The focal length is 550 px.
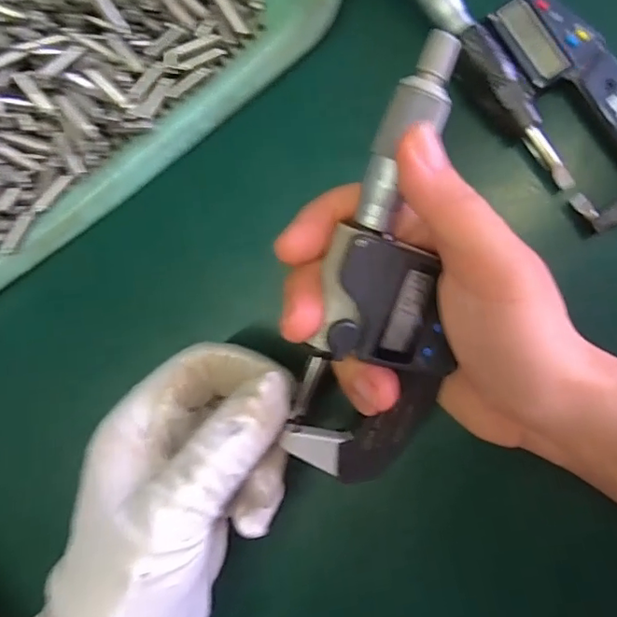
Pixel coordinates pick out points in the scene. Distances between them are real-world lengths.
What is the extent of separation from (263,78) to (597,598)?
0.300 meters

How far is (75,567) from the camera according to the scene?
7.90 inches

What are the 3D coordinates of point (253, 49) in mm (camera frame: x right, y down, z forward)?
(-24, -117, 242)

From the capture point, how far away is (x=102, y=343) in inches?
14.73

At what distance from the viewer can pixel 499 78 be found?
0.702 feet

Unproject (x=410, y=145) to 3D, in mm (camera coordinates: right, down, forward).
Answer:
(32, -50, 160)

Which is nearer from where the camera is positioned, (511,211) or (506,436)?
(506,436)

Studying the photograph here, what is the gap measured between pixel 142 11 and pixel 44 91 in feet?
0.177

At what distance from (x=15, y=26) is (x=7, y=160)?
56 millimetres

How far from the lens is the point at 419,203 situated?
0.166 m

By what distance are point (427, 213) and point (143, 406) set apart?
0.124m

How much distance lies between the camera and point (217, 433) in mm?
188

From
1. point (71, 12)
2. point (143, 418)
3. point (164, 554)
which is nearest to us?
point (164, 554)

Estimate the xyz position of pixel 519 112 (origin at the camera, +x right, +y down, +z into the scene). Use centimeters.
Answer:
(9.0, -8.4, 21.5)

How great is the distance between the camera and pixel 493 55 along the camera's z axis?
0.702ft

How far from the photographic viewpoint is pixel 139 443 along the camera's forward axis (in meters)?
0.206

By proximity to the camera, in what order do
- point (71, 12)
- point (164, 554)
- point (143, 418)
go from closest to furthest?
point (164, 554) → point (143, 418) → point (71, 12)

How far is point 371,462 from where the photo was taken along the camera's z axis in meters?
0.214

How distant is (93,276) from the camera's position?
0.364 meters

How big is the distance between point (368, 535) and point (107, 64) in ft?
0.802

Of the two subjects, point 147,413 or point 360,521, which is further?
point 360,521

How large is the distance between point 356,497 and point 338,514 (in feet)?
0.036

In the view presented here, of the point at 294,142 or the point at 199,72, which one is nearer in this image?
the point at 199,72
